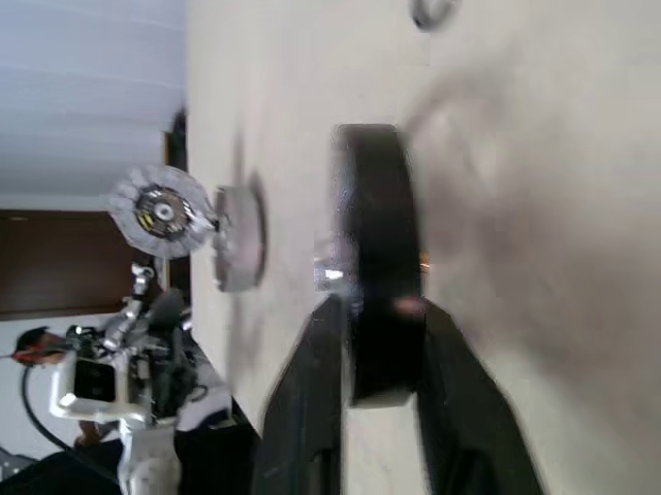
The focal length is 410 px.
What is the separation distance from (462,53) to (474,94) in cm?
1.6

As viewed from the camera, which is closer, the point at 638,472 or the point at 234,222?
the point at 638,472

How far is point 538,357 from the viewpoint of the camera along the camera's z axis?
0.361 ft

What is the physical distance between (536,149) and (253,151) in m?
0.27

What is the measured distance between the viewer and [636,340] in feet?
0.29

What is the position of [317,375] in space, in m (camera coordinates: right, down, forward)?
(-0.001, 0.022, 0.070)

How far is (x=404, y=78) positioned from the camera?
16.3cm

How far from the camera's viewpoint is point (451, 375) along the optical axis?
0.07m

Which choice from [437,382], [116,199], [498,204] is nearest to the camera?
[437,382]

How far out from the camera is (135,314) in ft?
1.27

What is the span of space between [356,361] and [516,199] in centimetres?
7.1

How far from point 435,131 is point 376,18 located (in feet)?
0.23

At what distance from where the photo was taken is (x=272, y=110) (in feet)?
1.01

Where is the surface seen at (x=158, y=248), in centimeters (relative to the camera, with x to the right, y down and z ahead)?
(-13.8, 0.0, 33.5)

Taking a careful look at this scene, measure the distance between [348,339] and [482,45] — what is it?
4.08 inches

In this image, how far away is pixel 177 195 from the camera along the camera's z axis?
33.7 cm

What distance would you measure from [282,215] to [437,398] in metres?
0.24

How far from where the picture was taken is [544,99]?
0.355 ft

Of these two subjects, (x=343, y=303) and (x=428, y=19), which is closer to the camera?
(x=343, y=303)

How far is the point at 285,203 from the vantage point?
29.1 cm

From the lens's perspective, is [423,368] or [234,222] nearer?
[423,368]

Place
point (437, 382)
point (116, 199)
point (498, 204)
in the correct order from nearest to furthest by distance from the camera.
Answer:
point (437, 382) < point (498, 204) < point (116, 199)

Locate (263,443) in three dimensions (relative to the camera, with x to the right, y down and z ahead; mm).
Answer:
(-10, 31, 64)
